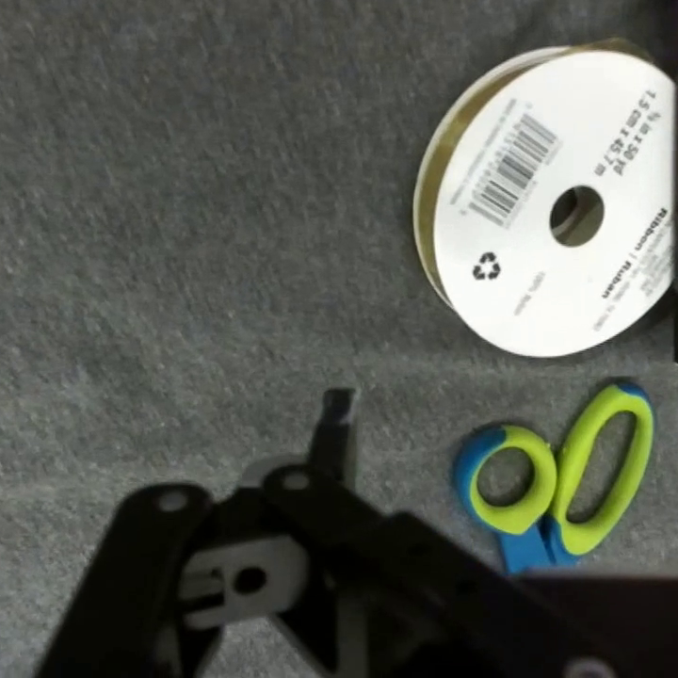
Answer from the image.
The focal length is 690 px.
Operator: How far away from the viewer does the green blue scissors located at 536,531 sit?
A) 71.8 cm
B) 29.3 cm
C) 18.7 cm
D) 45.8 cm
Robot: B
